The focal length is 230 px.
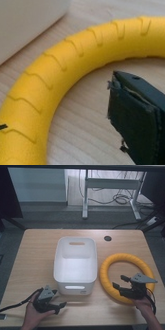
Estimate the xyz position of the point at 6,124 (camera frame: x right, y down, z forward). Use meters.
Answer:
(-0.050, 0.028, 0.147)

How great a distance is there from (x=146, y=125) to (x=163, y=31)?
18.3 cm

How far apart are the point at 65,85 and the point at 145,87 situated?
10.9 centimetres

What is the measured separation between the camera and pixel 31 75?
178mm

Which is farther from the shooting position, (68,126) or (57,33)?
(57,33)

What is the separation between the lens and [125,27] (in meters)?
0.24

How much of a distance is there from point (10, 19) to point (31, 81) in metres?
0.08

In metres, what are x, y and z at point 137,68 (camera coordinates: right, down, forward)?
(0.053, -0.015, 0.255)

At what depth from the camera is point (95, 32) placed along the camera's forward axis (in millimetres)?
226

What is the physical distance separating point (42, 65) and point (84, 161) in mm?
81

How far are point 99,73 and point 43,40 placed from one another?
8.3 cm

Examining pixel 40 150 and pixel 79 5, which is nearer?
pixel 40 150

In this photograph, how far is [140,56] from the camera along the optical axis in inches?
10.16

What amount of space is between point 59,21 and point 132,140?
0.809 ft

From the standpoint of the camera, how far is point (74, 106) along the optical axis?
215mm

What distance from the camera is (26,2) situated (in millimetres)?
225

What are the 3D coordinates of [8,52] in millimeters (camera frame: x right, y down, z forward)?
(-79, -32, 237)

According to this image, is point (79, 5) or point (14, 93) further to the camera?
point (79, 5)

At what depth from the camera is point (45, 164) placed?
0.15 metres

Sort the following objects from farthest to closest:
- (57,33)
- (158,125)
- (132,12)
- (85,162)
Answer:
(132,12), (57,33), (85,162), (158,125)

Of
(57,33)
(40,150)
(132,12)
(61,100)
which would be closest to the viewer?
(40,150)

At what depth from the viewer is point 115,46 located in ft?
0.76

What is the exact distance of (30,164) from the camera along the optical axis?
13.3 cm
